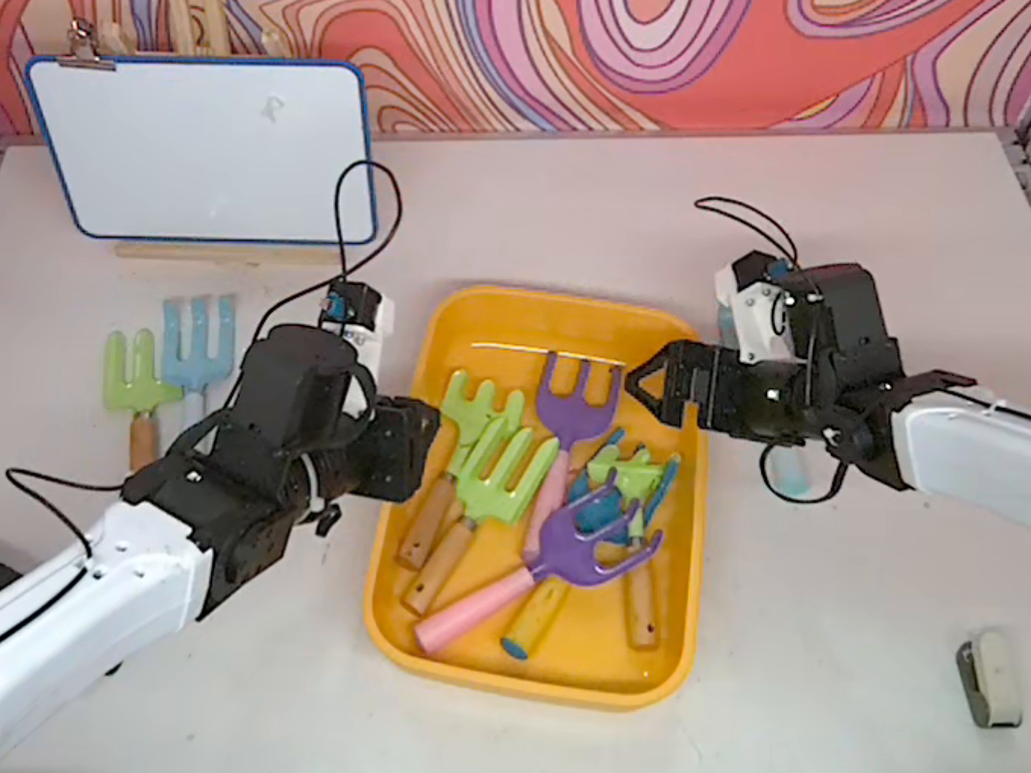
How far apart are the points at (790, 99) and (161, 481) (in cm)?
86.7
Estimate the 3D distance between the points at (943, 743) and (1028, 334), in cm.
41.3
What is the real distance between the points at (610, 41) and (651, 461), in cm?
46.2
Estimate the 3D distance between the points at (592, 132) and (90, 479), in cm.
77.4
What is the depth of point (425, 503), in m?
0.933
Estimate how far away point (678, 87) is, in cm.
122.4
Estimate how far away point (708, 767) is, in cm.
82.6
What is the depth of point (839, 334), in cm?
75.3
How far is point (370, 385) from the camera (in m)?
0.677
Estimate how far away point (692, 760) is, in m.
0.825
